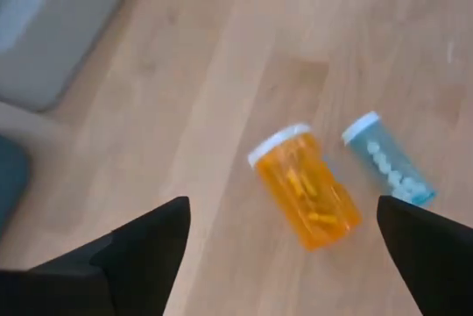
Suppose the gripper picks items starting from the bottom of the frame and working up. Which of the orange bottle at (314, 201) or the white cap at (369, 118) does it pick second?
[a] the white cap [b] the orange bottle
Answer:
a
The orange bottle at (314, 201) would linger in the frame longest under a pan in which direction, right or left?
[a] right [b] left
Answer:
a
With x growing to the right, is centre_x minus the white cap at (369, 118)'s x less than zero?
[a] yes [b] no
Answer:
a
